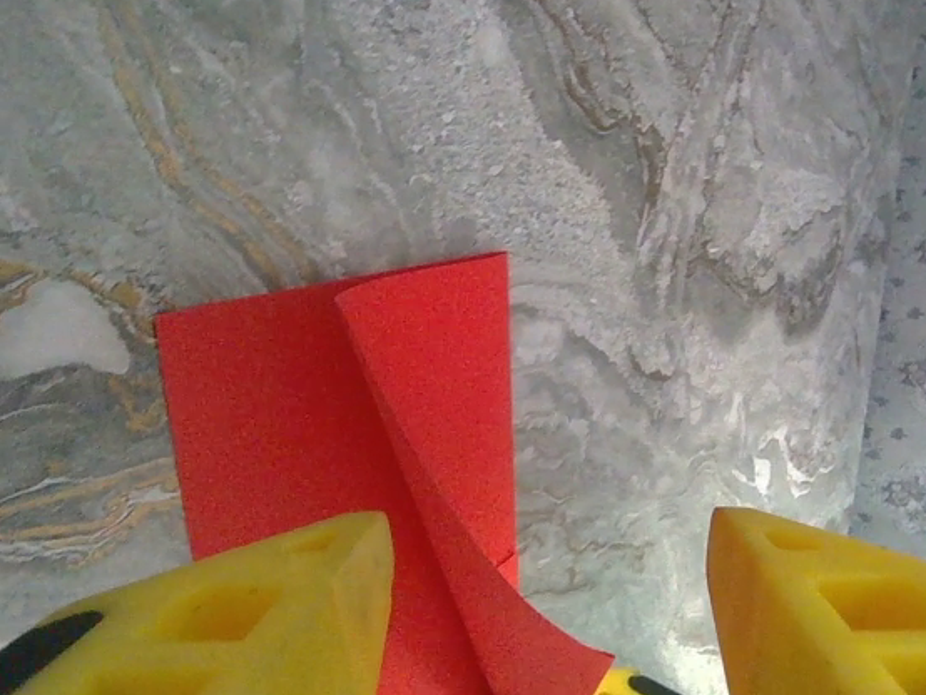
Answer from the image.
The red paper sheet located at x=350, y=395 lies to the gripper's left.
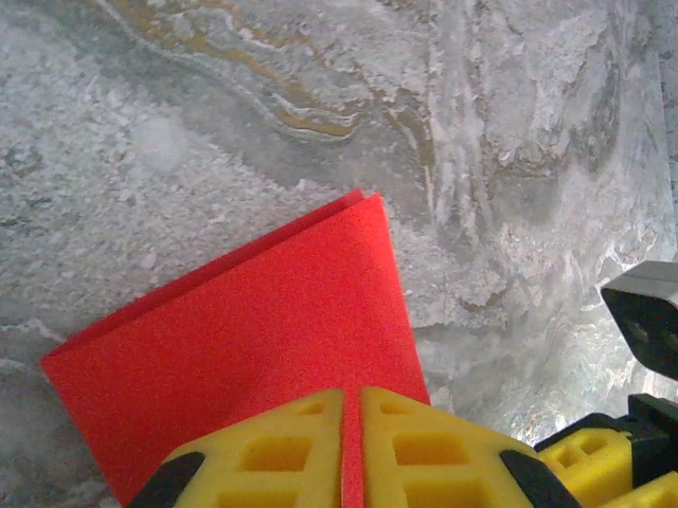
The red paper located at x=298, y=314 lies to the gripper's left.
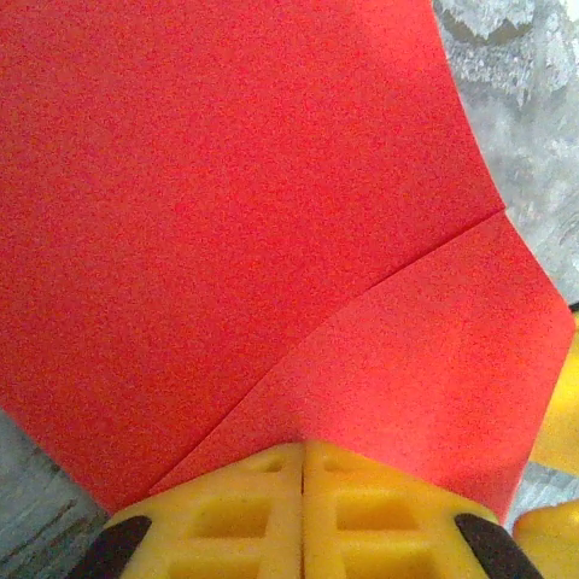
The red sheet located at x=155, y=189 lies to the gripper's left.
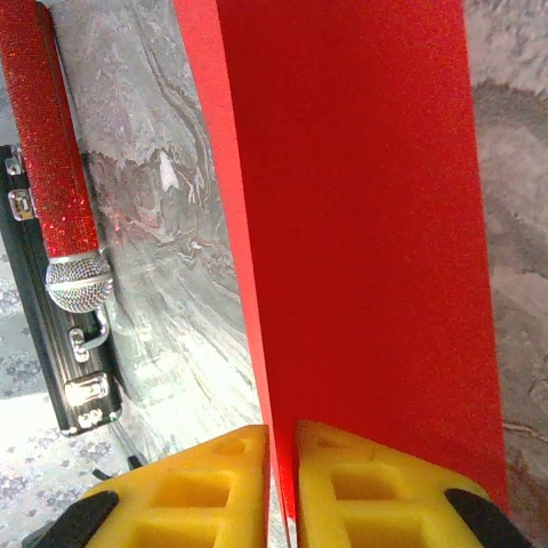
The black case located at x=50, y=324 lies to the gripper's left.
